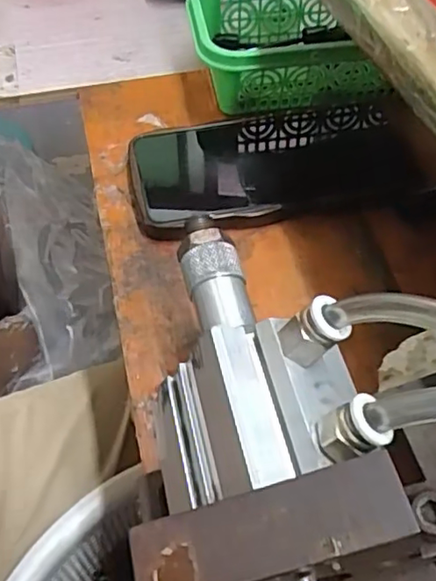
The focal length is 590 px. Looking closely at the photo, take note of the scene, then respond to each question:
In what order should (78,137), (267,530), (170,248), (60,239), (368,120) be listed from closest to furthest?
(267,530)
(170,248)
(368,120)
(60,239)
(78,137)

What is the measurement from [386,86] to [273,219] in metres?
0.131

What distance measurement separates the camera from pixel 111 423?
17.61 inches

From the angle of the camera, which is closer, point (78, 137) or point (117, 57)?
point (117, 57)

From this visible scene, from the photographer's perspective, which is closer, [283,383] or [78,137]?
[283,383]

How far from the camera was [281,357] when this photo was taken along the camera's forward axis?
189 millimetres

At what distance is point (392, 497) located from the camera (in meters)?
0.151

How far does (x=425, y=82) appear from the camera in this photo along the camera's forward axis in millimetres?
206

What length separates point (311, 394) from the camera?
186 mm

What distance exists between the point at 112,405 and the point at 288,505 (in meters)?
0.310

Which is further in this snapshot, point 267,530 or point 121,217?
point 121,217

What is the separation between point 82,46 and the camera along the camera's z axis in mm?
432

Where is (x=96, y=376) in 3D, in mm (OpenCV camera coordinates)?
(-96, 66, 476)

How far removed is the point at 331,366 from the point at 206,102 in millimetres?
256

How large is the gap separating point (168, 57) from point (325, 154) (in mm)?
136

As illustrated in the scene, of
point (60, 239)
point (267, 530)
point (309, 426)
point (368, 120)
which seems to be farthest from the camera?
point (60, 239)

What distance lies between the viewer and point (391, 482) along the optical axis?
152mm

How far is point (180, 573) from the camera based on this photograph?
0.157 metres

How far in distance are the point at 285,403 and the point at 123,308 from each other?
0.143 metres

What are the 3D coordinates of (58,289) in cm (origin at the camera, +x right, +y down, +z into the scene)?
(-15.0, -0.2, 55.2)

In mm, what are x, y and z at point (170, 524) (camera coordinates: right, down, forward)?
(-13, 60, 162)

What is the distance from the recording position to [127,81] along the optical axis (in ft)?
1.341

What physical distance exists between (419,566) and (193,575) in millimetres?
88
